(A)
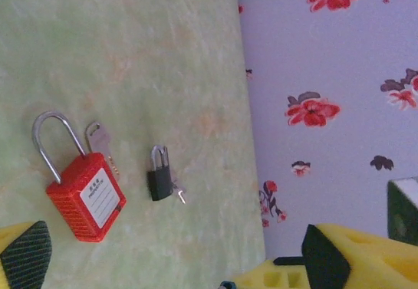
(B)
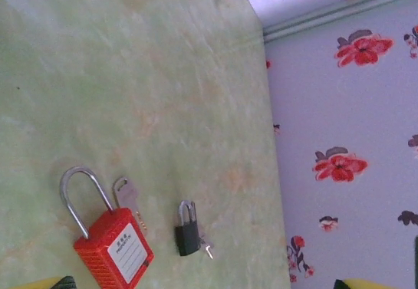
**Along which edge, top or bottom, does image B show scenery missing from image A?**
Top

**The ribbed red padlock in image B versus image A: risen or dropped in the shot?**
Dropped

